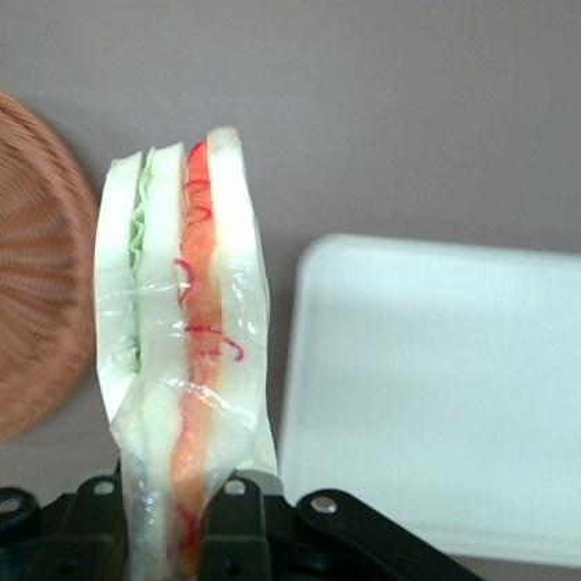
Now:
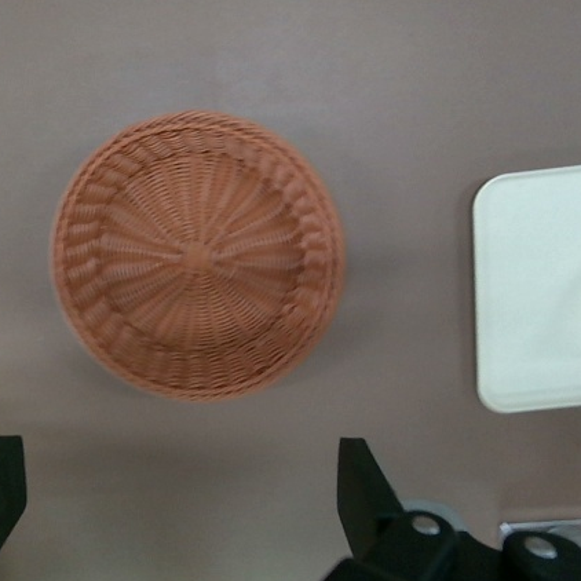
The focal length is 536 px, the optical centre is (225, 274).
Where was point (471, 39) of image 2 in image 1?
[330, 58]
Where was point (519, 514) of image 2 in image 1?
out of view
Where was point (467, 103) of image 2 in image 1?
[313, 137]
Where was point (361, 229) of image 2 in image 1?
hidden
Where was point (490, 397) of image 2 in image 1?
hidden
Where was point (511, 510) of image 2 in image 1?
out of view
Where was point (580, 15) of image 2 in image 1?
[465, 59]
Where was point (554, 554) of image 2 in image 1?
on the gripper
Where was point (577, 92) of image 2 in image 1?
[450, 153]
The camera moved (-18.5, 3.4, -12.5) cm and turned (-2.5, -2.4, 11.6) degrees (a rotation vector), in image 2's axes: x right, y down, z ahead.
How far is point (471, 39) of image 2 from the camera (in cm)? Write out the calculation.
Same point in image 1: (330, 58)
Lens distortion: small
With the camera's turn undone = (330, 58) rotated by (2.5, 2.4, -11.6) degrees = (306, 9)
Shift in x = 306 − 471 = -165 px
Pixels from centre = 306 − 225 = 81 px
Depth = (focal length × move right − pixels from centre × move ahead) / shift = (536 × (-18.5) − 81 × (-12.5)) / (-165) = (-9916 − (-1012.5)) / (-165) = -8903.5 / (-165) = 54.0 cm
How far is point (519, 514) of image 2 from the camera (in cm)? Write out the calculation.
Same point in image 1: out of view, so can't triangulate
Depth ≈ 63.2 cm
